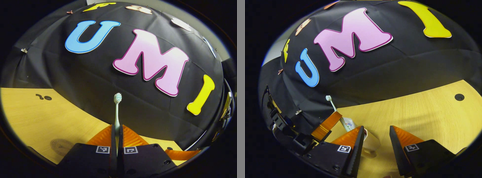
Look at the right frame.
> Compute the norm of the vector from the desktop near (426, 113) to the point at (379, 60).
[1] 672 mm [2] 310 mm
[2]
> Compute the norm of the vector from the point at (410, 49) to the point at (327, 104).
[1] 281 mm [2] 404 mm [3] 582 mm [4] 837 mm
[4]
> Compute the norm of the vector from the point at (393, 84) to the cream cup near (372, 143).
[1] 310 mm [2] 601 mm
[1]
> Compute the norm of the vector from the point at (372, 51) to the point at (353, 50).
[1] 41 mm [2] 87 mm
[2]
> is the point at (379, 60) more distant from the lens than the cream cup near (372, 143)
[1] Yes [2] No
[1]
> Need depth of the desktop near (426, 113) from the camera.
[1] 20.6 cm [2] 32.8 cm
[1]
